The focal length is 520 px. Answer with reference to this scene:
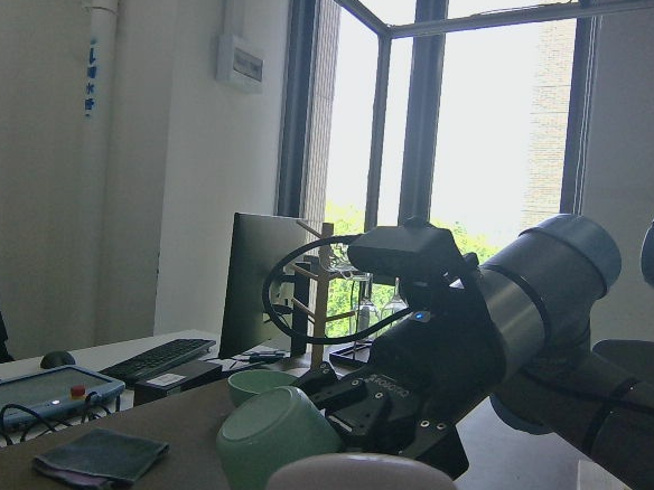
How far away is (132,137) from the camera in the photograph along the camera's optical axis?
7.960 ft

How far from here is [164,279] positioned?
2435mm

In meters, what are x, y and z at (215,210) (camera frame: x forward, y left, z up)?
(2.691, 0.576, 0.177)

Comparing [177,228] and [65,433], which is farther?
[177,228]

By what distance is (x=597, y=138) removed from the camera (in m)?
2.069

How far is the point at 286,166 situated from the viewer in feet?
10.293

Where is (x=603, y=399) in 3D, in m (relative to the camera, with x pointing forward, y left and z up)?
(0.405, -0.214, -0.120)

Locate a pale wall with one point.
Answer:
(31, 138)

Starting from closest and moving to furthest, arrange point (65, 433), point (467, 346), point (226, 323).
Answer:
point (467, 346) → point (65, 433) → point (226, 323)

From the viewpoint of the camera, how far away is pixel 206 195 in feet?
8.594

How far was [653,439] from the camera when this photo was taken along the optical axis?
0.382 meters

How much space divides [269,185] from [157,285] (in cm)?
97.3

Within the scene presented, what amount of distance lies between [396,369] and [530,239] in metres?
0.159

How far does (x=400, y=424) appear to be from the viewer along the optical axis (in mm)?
306

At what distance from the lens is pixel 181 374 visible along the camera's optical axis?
1191 millimetres

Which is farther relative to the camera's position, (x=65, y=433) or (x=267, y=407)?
(x=65, y=433)

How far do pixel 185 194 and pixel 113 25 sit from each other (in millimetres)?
846

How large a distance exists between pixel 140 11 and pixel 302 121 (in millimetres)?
1077
